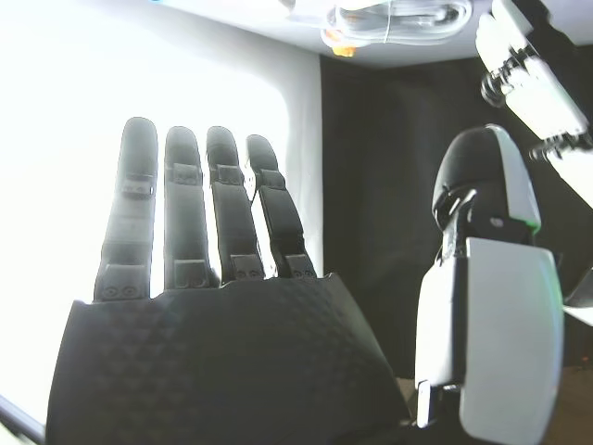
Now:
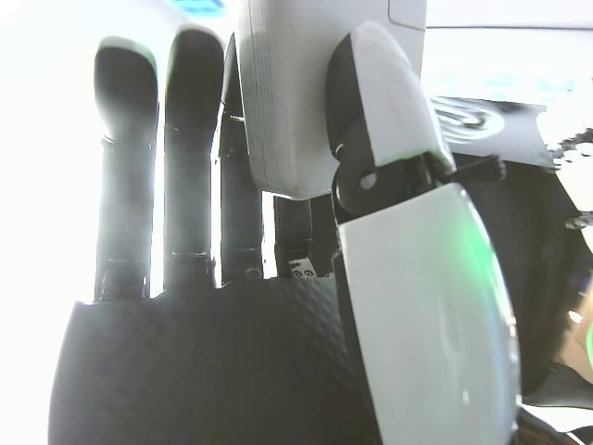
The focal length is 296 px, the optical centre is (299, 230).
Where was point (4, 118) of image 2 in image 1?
[57, 137]
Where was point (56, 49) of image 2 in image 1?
[75, 75]
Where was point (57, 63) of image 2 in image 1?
[80, 85]
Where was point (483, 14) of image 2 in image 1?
out of view
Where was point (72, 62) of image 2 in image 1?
[90, 81]
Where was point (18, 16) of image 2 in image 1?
[44, 58]
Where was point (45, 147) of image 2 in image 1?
[90, 152]
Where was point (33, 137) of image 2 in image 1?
[80, 146]
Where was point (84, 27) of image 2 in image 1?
[90, 50]
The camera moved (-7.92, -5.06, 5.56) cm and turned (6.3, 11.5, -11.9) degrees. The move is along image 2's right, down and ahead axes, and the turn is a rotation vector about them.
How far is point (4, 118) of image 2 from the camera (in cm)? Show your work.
Match in image 1: (57, 137)
Lens distortion: too large to triangulate
Depth: about 28.6 cm
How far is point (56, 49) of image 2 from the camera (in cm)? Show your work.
Match in image 1: (75, 75)
Lens distortion: too large to triangulate
Depth: about 30.0 cm
